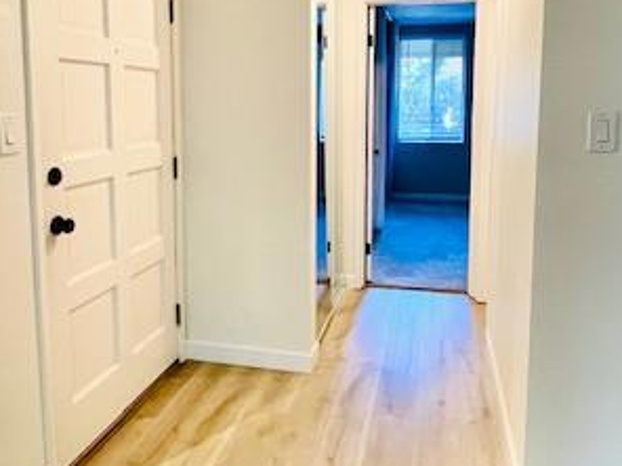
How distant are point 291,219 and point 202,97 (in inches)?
28.6

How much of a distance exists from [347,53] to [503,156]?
1516 millimetres

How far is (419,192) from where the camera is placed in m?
7.31

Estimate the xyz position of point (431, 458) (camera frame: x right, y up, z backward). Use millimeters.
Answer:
(454, -818, -2237)

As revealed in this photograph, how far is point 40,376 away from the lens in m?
1.93

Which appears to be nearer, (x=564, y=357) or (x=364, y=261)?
(x=564, y=357)

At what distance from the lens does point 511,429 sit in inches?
86.0

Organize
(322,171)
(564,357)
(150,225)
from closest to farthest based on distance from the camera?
(564,357)
(150,225)
(322,171)

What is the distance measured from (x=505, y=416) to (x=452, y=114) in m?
5.20

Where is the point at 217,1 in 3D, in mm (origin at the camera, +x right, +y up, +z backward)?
(-440, 1104, -2568)

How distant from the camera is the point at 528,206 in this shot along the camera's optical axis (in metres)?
1.81

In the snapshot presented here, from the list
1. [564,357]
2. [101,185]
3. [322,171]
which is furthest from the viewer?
[322,171]

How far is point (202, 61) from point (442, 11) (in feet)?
13.7

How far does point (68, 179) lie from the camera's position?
1951 millimetres

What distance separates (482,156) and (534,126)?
1.85 metres

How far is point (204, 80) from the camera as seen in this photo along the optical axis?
2673 millimetres

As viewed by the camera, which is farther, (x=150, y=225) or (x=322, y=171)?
(x=322, y=171)

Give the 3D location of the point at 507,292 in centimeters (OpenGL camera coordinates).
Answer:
(83, -24, -244)

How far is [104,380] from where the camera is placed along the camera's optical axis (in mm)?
2327

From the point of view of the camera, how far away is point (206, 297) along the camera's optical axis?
9.60 ft

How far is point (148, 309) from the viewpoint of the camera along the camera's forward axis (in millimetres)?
2625

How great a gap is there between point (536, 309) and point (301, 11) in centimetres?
162

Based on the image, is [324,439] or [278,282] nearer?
[324,439]
